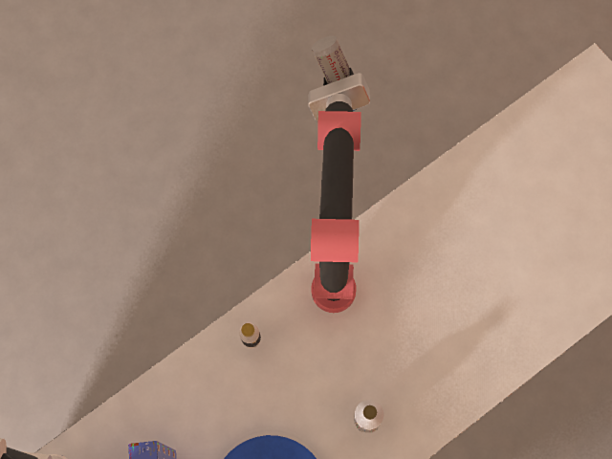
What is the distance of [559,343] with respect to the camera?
2.452m

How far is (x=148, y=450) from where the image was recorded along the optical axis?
6.966ft

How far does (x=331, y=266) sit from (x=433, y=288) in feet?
1.690

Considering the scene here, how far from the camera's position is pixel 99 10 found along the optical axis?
3480 mm

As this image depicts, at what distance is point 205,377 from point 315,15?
1.481 metres

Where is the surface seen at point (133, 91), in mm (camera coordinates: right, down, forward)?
(-559, -447, 3398)

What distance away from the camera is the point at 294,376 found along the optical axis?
8.019 ft

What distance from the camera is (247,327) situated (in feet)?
7.740

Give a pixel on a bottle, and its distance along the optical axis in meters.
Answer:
(368,416), 2.266 meters

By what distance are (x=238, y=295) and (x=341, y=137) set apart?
1184mm

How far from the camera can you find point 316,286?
7.737 ft

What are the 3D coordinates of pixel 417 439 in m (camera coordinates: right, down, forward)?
(0.255, 0.480, 2.399)

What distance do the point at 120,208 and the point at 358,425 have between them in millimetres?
1286

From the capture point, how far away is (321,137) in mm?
2149

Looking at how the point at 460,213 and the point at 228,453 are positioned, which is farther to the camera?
the point at 460,213

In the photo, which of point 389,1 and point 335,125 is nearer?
point 335,125

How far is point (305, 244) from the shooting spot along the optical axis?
10.651ft

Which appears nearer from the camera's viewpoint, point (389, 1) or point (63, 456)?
point (63, 456)
